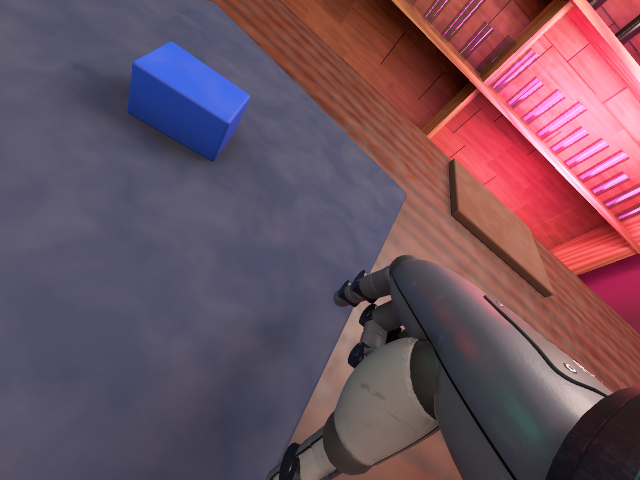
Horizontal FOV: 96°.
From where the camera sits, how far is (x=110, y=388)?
15.2cm

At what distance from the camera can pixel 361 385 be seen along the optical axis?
0.096 meters

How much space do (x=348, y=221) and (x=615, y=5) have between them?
7.140ft

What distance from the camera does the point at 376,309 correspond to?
17.3 cm

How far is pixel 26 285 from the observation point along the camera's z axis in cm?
15.5

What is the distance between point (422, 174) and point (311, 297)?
495 millimetres

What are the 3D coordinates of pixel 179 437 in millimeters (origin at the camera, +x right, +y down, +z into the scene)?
(-77, 109, 157)

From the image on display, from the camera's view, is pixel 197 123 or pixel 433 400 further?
pixel 197 123

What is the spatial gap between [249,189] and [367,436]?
0.237 meters

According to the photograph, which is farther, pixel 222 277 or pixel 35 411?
pixel 222 277

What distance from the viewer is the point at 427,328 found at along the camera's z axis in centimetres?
9.4

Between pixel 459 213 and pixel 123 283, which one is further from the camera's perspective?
pixel 459 213

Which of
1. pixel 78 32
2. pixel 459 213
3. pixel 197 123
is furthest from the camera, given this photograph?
pixel 459 213

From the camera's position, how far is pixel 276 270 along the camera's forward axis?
25.1 cm

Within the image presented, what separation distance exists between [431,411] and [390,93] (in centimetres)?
226.0

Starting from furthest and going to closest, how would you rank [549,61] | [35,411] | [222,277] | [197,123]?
[549,61] > [197,123] > [222,277] > [35,411]

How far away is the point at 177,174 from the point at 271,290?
5.04 inches

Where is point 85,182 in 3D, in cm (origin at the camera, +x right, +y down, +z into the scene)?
(-16.4, -4.0, 19.9)

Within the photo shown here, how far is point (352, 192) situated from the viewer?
1.268 feet

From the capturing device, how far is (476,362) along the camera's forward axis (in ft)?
0.244

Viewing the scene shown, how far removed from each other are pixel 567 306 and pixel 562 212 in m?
1.915

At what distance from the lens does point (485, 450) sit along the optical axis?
2.46 inches

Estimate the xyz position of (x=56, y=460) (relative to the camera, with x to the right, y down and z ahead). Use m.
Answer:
(-0.120, 0.100, 0.130)
